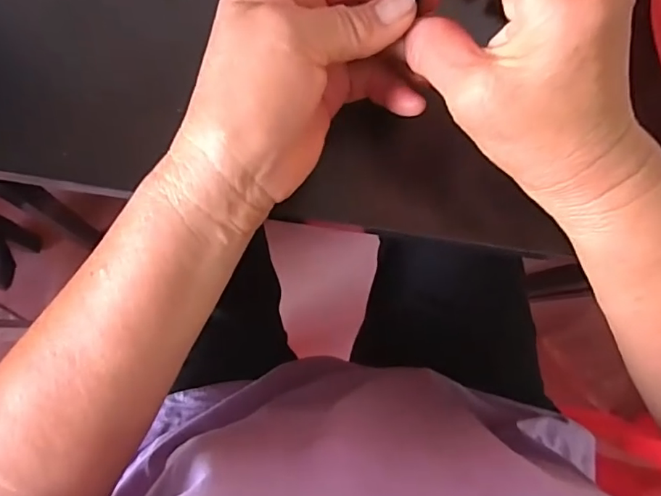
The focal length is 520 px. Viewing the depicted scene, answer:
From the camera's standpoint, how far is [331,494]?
0.757 ft

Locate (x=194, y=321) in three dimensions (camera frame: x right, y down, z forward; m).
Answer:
(-0.070, 0.038, 0.259)

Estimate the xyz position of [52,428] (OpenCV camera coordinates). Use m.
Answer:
(-0.131, 0.085, 0.229)

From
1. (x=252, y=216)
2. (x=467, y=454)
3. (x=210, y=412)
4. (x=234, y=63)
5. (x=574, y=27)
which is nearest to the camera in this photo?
(x=574, y=27)

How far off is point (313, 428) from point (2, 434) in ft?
0.539

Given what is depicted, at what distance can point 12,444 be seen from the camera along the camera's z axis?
22.6cm

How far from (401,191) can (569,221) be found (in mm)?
282

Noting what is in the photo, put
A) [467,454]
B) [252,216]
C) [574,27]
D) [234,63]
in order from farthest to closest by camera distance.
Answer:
[467,454] → [252,216] → [234,63] → [574,27]

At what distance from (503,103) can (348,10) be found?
76mm

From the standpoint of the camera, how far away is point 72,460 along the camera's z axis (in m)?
0.237

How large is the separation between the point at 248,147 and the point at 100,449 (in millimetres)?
167

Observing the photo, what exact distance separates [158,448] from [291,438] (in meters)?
0.135

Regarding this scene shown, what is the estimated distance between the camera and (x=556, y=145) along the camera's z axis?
0.716 ft

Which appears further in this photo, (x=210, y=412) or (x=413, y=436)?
(x=210, y=412)

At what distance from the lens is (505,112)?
0.211 metres

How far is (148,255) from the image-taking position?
224 mm

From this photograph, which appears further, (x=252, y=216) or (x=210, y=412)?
(x=210, y=412)

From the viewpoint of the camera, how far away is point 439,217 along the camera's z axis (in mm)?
524

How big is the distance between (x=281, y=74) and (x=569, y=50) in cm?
10.3

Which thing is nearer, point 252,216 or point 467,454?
point 252,216

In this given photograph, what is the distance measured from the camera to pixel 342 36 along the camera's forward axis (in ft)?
0.734

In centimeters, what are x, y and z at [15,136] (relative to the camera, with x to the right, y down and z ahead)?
(-28.3, -10.0, 45.1)

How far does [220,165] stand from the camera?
0.708 ft
